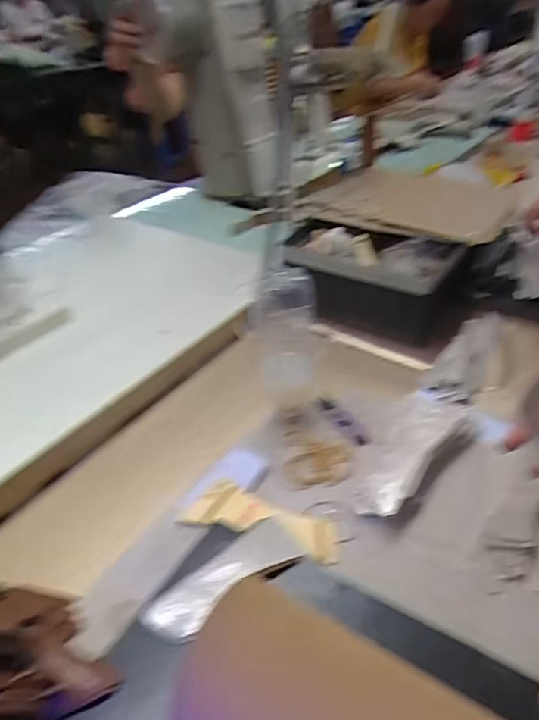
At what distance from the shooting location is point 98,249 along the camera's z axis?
99.8 centimetres

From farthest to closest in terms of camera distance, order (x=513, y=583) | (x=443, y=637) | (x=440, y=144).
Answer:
(x=440, y=144) > (x=513, y=583) > (x=443, y=637)

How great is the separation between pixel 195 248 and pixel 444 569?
709 mm

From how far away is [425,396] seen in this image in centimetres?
66.8

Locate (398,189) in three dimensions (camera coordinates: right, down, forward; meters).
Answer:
(0.251, -0.332, 1.009)

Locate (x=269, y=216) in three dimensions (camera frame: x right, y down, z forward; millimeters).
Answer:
(-1, -294, 1063)

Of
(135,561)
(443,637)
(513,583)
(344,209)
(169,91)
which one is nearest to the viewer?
(443,637)

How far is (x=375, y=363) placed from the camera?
2.470ft

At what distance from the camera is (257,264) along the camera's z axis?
0.967 meters

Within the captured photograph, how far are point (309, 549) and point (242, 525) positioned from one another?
74 mm

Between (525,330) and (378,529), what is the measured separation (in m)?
0.433

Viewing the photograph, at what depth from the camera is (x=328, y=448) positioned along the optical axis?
2.004 feet

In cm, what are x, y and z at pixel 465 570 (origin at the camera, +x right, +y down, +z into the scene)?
(18.0, 19.3, 47.8)

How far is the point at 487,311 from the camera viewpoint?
2.662 ft

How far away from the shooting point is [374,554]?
0.500 metres

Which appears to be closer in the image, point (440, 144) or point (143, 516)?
point (143, 516)

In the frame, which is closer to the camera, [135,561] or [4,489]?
[135,561]

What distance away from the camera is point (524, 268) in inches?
34.76

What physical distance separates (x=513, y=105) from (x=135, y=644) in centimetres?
200.4

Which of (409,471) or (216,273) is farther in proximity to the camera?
(216,273)

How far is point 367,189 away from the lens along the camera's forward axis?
3.109ft

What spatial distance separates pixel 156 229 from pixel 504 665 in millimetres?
940

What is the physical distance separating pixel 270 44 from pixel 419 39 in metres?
1.278
